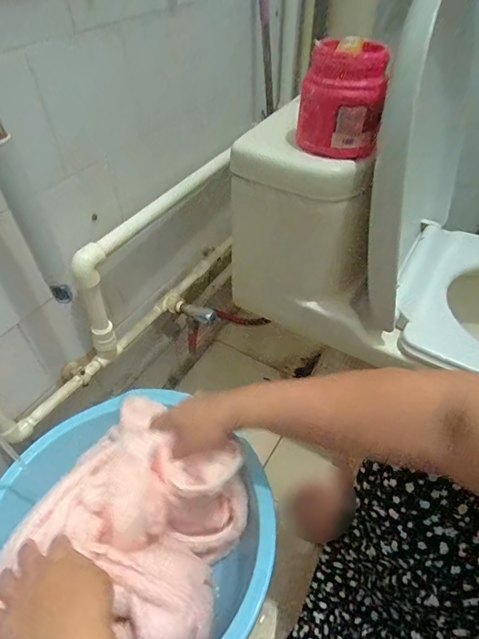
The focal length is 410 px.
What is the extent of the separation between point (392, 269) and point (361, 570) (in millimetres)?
385

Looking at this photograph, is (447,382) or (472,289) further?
(472,289)

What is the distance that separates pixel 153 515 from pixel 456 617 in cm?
30.7

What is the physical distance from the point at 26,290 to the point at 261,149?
373 mm

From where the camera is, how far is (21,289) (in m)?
0.55

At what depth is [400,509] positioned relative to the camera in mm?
410

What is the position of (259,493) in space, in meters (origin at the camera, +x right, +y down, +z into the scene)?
(0.024, 0.208, 0.485)

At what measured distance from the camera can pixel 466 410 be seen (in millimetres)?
320

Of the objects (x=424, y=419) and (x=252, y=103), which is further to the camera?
(x=252, y=103)

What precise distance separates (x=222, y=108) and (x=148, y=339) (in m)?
0.52

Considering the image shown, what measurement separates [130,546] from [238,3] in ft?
2.97

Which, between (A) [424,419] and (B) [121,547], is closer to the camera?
(A) [424,419]

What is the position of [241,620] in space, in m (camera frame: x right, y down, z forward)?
(0.002, 0.306, 0.413)

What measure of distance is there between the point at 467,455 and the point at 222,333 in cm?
84.6

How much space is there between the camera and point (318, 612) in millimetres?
551

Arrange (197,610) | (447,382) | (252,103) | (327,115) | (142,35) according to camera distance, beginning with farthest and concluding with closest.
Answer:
(252,103) > (142,35) > (327,115) > (197,610) > (447,382)

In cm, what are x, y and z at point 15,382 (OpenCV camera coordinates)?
(-33.1, 9.3, 60.0)

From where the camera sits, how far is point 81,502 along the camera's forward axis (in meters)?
0.47

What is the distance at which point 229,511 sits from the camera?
0.53 metres

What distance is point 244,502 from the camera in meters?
0.51

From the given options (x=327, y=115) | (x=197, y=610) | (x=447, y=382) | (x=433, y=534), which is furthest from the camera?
(x=327, y=115)

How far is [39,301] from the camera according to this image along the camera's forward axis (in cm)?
58.6

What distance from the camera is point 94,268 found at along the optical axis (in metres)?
0.58
